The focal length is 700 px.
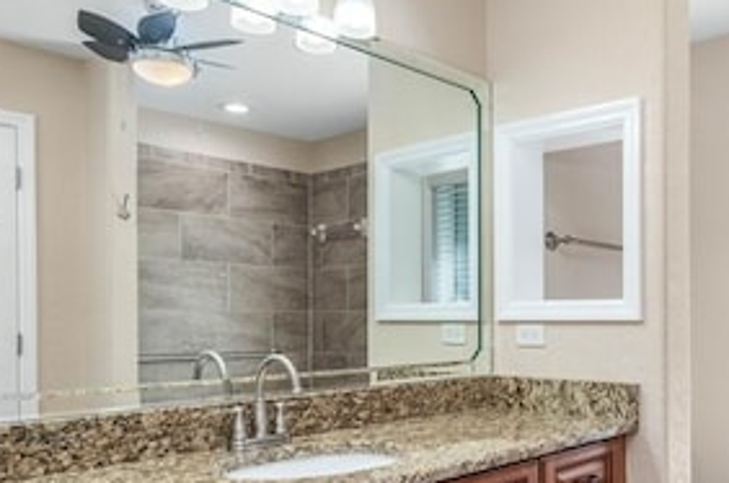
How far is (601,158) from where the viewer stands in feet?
9.15

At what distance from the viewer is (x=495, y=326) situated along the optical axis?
7.81ft

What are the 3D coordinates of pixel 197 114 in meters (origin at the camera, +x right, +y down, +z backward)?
(-0.38, -0.31, -1.96)

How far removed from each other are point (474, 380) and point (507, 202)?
0.61 m

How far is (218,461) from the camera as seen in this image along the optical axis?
1.66 meters

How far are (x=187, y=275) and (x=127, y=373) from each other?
28 cm

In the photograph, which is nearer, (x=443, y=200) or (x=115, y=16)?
(x=115, y=16)

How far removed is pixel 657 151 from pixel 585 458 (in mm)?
910

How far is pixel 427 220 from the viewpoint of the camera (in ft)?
7.82

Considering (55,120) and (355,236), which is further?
(355,236)

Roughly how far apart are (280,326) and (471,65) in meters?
1.11

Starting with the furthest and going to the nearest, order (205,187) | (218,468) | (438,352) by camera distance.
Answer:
(438,352) → (205,187) → (218,468)

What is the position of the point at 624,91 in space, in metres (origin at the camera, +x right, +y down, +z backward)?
(0.78, -0.45, -2.04)

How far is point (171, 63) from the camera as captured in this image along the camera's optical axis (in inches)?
75.3

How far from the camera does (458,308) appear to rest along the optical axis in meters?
2.39

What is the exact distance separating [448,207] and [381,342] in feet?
1.75

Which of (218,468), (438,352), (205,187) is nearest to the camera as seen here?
(218,468)

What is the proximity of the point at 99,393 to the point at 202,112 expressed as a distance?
0.73 metres

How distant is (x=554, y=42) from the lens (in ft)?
7.47

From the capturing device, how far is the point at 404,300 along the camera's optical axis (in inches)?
89.3

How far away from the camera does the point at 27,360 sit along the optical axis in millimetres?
1626

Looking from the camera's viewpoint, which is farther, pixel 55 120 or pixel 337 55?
pixel 337 55

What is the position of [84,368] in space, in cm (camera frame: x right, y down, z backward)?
(-57, 28, -169)
